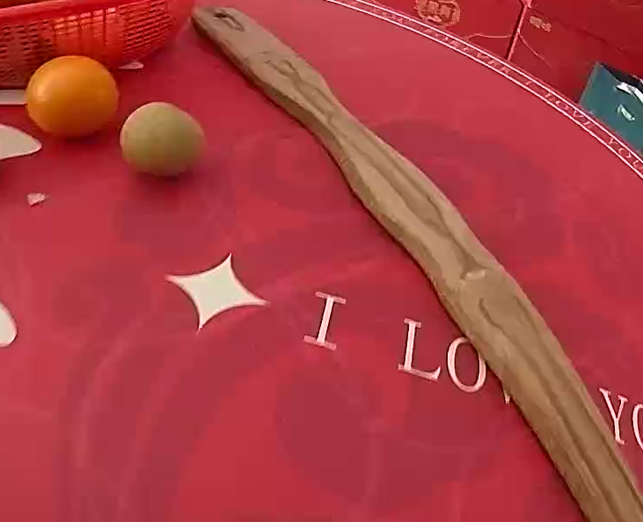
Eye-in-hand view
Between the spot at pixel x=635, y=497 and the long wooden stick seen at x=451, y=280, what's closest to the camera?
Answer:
spot at pixel x=635, y=497
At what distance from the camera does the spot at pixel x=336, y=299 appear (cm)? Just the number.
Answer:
15.9
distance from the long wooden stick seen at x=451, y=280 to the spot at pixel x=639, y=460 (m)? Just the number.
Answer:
0.084
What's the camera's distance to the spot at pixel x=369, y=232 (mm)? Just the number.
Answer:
183
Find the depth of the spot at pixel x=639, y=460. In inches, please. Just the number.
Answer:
5.7
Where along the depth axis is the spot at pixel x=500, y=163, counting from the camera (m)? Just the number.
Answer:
0.239
